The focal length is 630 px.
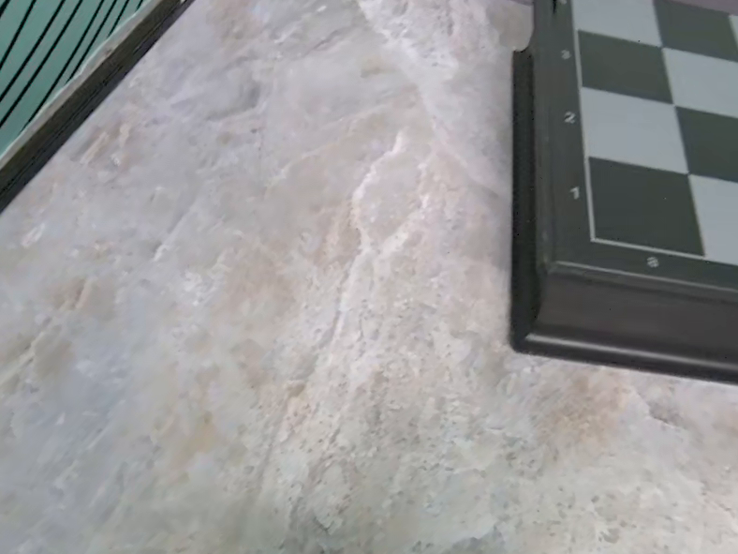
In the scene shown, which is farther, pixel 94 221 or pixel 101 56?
pixel 101 56

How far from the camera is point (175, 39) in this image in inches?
12.94

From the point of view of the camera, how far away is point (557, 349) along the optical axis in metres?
0.224

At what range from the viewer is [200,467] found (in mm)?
196

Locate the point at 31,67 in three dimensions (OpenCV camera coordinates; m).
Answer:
(-0.155, -0.089, 0.344)

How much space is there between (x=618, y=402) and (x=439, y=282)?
80 millimetres

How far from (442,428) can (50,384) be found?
0.124 meters

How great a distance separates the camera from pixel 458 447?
20.2 cm

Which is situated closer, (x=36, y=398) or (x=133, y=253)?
(x=36, y=398)

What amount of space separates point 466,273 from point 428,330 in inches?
1.24

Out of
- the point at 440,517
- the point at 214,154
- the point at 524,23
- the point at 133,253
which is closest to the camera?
the point at 440,517

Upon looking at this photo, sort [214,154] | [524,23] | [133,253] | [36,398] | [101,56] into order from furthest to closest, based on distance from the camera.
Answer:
[101,56] > [524,23] > [214,154] > [133,253] > [36,398]

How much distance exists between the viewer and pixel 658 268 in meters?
0.201

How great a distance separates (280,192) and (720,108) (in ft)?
0.612

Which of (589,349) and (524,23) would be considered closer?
(589,349)

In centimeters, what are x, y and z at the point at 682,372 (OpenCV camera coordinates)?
(11.9, 3.4, 22.2)

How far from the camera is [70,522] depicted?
18.5 centimetres

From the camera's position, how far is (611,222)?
0.699ft

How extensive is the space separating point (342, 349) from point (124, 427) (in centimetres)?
7.1

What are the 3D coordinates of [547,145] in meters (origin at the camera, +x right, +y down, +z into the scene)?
(0.067, -0.044, 0.233)

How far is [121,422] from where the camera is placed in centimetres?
20.5

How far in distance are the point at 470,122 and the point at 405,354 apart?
0.425 ft

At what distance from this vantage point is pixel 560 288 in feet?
0.677
